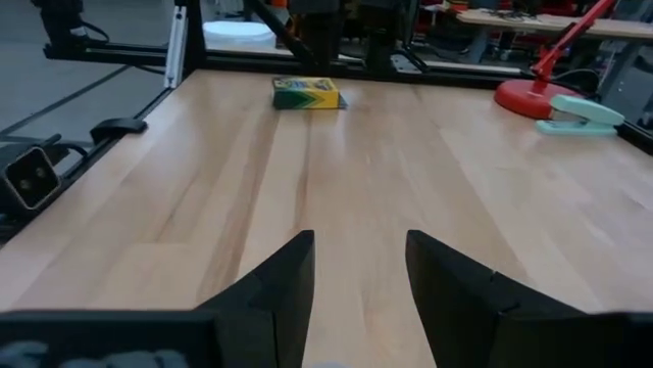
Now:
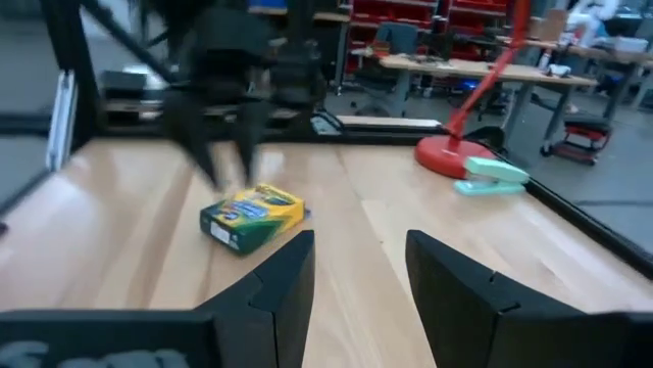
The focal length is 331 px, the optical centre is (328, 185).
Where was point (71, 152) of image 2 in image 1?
[183, 76]
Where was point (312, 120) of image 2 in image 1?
[392, 57]
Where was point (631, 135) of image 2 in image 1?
out of view
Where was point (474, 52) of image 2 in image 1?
[570, 7]
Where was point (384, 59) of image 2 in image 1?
[462, 14]
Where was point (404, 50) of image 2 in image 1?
[485, 5]
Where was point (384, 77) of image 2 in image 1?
[457, 36]
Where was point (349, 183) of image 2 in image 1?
[428, 115]
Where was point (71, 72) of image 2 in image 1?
[184, 7]
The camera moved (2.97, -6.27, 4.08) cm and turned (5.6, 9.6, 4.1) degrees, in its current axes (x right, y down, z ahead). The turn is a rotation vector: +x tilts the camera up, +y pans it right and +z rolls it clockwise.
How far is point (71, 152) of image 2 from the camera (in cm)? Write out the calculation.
In image 1: (183, 76)
Lens distortion: small
With the camera's turn undone = (183, 76) rotated by (-5.6, -9.6, -4.1) degrees = (109, 116)
Shift in x = 109 − 71 = 38 px
Pixels from centre = 109 − 328 = -219 px
Depth = (focal length × move right − pixels from centre × move ahead) ÷ shift = (331 × 2.97 − (-219) × 4.08) ÷ 38 = (983.07 − (-893.52)) ÷ 38 = 1876.59 ÷ 38 = 49.4 cm
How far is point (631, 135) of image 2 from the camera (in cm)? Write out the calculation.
In image 1: out of view, so can't triangulate
Estimated depth ≈ 397.0 cm
